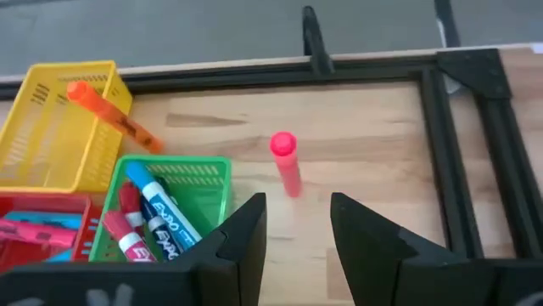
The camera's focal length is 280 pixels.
Query: If I draw an arrow from the pink marker @ (132, 246) to the gripper, does it point right or left?
1) left
2) right
Result: 2
Query: With scissors working up from the picture's bottom, which of the pink marker @ (132, 246) or the orange marker @ (83, 94) do they reach first?
1) the pink marker
2) the orange marker
Result: 1
